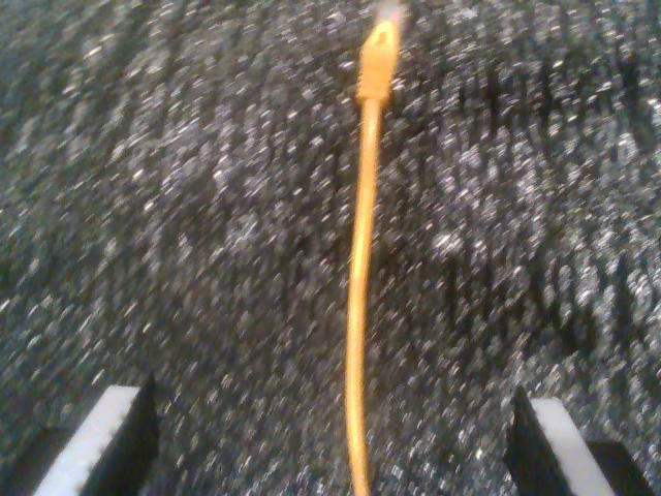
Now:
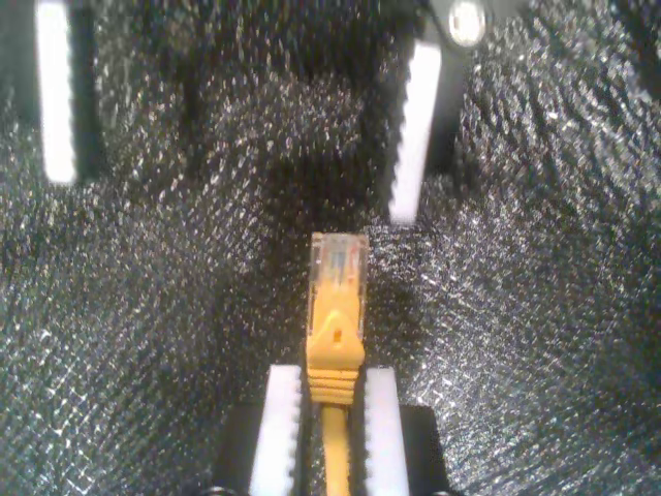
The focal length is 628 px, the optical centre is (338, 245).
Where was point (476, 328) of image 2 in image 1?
out of view
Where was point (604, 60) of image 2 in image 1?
out of view
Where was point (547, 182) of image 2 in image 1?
[612, 415]
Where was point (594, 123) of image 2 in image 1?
out of view
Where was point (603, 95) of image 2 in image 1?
out of view
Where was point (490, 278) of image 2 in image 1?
out of view
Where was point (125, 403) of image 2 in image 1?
out of view
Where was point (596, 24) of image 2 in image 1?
out of view
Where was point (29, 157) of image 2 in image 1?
out of view
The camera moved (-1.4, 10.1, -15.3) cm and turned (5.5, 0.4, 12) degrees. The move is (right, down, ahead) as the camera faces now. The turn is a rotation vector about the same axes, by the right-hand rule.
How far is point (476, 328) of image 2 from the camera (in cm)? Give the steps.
Match in image 1: out of view, so can't triangulate
Estimated depth ≈ 38.0 cm
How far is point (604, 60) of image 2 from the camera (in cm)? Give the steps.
Match in image 1: out of view, so can't triangulate
Estimated depth ≈ 38.4 cm
